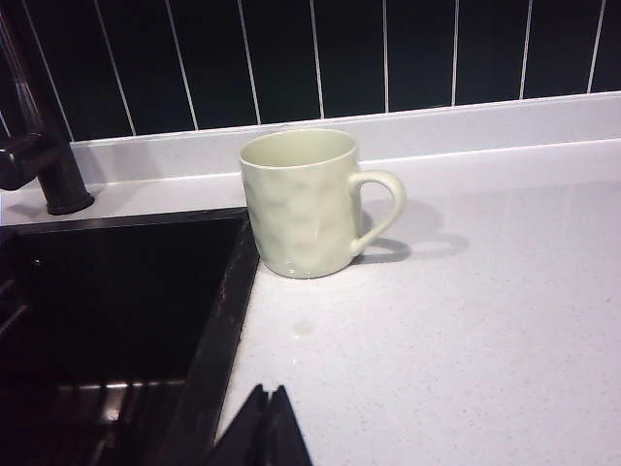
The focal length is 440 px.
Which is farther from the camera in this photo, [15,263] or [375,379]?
[15,263]

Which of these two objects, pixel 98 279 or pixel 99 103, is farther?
pixel 99 103

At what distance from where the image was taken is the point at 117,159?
21.60 inches

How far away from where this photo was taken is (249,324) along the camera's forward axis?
293 mm

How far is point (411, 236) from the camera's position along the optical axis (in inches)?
14.73

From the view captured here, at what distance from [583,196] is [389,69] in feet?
0.803

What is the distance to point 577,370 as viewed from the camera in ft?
0.769

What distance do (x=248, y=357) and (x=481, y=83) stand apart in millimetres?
421

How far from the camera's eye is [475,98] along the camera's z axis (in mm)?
522

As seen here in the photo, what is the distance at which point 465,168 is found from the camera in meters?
0.498

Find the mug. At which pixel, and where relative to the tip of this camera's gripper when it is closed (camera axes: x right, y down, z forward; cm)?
[298, 204], offset (-0.3, -5.6, 20.1)

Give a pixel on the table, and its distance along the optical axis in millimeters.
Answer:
(467, 320), 275 millimeters

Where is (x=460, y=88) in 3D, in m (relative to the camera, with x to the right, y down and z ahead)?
(0.168, -0.167, 0.517)

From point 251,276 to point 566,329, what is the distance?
0.212 m

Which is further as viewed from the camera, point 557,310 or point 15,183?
point 15,183

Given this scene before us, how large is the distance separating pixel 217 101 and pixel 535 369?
17.15 inches

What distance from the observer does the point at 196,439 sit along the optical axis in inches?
8.25

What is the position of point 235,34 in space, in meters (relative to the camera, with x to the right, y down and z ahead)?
(-0.089, -0.218, 0.491)

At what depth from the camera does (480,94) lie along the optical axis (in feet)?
1.705
